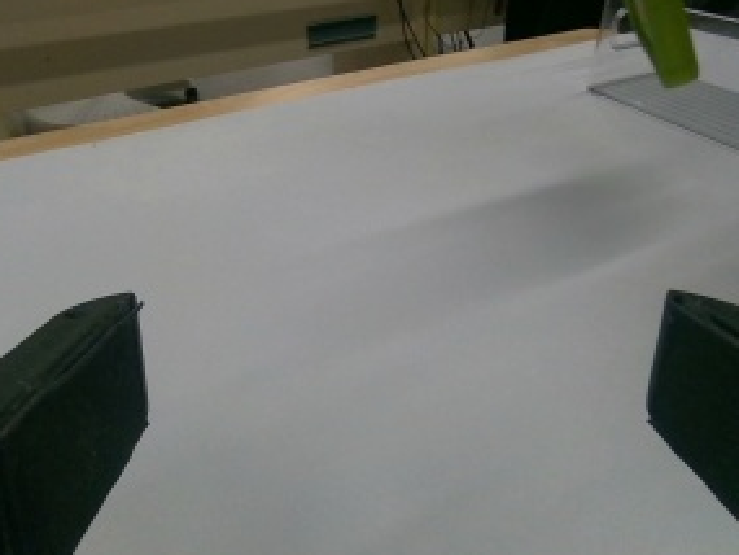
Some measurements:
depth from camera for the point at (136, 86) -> about 53.3 inches
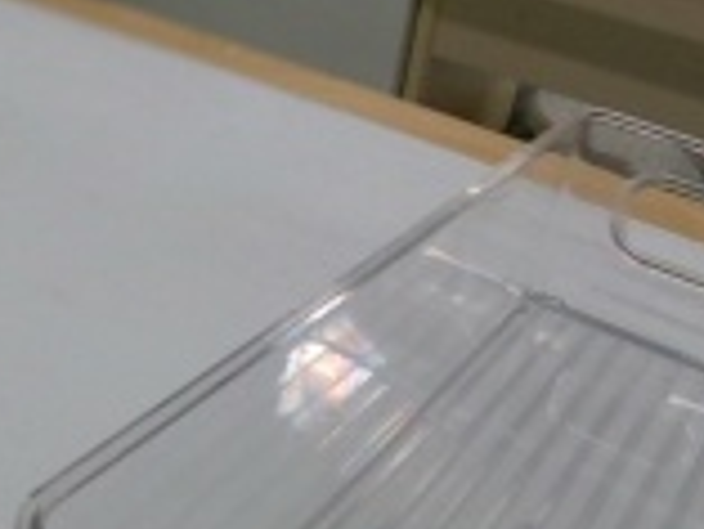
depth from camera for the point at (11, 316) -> about 11.8 inches
